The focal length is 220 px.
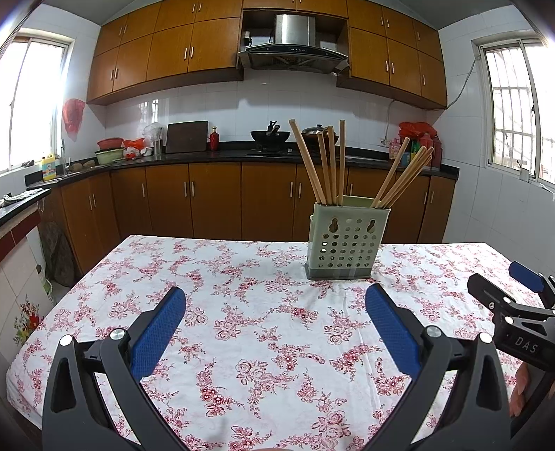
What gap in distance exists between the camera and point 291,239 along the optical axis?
5.307 feet

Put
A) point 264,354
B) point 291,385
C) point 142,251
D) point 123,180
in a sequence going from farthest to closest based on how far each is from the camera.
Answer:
point 123,180 > point 142,251 > point 264,354 > point 291,385

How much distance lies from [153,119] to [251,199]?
4.571 ft

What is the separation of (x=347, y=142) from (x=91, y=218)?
7.499 feet

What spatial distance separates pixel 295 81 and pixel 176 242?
186.1 centimetres

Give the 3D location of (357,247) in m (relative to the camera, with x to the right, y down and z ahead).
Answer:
(0.138, 0.038, 0.355)

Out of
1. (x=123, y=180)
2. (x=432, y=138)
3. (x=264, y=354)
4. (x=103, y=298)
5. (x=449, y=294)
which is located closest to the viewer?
(x=264, y=354)

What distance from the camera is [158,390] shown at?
0.153 meters

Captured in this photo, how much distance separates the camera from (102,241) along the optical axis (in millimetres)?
1298

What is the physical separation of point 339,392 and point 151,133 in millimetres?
2239

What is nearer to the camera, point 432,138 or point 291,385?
point 291,385

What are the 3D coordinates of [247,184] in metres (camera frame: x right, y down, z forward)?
(-0.206, -0.276, 1.450)

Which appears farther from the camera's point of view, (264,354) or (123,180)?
(123,180)

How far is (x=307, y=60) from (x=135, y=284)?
6.057 feet

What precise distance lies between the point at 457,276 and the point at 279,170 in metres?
1.238

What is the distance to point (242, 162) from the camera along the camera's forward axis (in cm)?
139.6

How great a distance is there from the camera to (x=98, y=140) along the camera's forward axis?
1.615m

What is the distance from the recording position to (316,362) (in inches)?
8.47

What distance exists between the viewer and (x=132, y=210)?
1.465m

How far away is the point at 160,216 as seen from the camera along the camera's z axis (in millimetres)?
1499

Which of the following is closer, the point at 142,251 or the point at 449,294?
the point at 449,294

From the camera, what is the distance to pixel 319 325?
0.272m

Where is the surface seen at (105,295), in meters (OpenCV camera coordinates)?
(-0.291, 0.118, 0.265)
